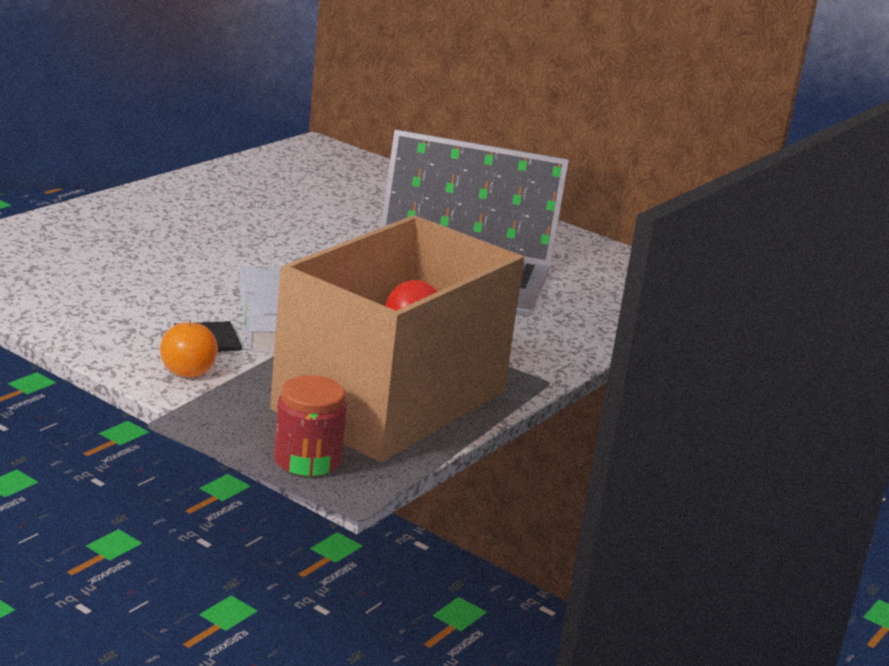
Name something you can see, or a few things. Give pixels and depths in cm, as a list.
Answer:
- jar (310, 426): 193.1 cm

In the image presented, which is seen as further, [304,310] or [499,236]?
[499,236]

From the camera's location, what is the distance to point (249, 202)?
9.289 feet

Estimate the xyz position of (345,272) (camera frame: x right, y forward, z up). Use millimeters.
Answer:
(-142, 2144, 86)

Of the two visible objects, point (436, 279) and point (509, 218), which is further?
point (509, 218)

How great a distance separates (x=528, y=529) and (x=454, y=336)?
4.011 ft

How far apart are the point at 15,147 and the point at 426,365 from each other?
3230 millimetres

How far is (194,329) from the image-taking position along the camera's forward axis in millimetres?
2157

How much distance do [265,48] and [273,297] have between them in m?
2.78

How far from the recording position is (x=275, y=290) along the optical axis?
2401 millimetres

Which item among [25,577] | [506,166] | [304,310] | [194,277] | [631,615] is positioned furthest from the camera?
[25,577]

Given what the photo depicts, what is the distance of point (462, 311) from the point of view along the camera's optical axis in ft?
6.78

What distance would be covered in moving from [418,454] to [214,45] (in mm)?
3167

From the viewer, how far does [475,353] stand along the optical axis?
2137 millimetres

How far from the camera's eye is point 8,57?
15.597 feet

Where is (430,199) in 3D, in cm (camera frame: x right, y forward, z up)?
(-2.6, 269.8, 23.9)

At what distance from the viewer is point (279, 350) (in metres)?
2.08

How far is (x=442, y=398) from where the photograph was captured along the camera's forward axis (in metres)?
2.10
